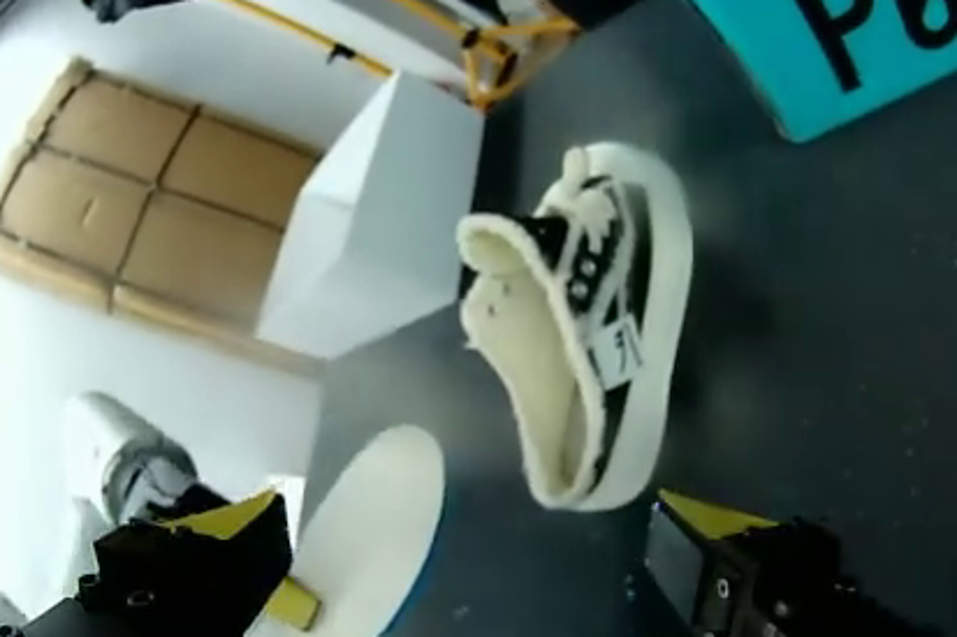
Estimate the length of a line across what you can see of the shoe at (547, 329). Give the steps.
Actual size ≈ 13.7 cm
Opposite edges: (467, 334), (680, 322)
Size in pixels = √((680 − 467)² + (334 − 322)²) = 213 px
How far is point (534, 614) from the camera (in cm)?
30.7
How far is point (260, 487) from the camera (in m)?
1.427
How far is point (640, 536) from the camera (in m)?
0.267
